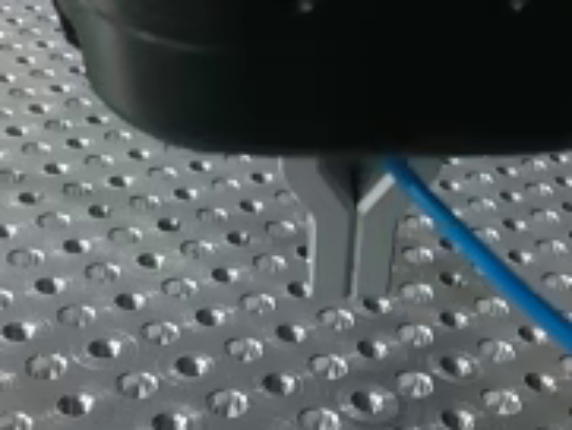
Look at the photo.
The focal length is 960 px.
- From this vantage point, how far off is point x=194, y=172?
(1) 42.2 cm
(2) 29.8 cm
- (2)
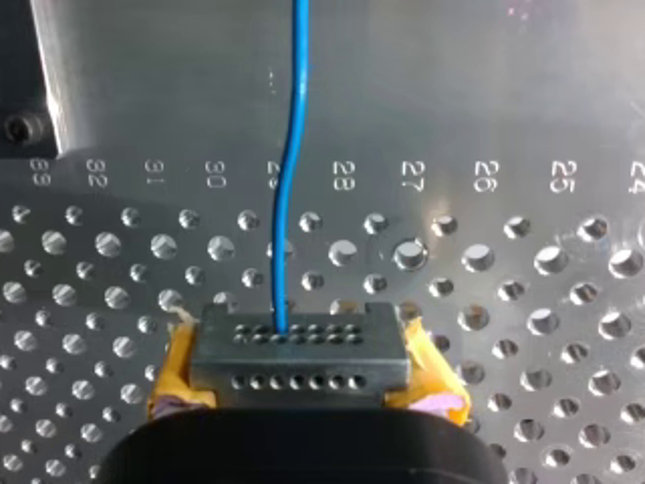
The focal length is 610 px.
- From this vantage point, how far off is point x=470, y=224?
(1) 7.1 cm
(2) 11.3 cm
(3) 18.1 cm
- (3)
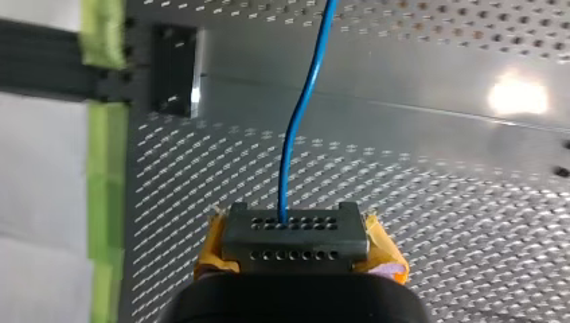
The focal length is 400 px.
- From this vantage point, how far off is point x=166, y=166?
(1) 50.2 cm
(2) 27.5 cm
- (1)
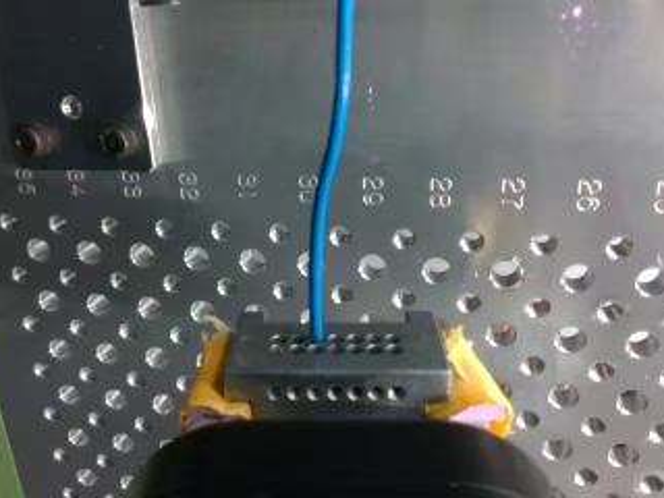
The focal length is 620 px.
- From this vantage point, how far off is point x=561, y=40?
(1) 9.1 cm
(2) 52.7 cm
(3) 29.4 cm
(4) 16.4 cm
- (4)
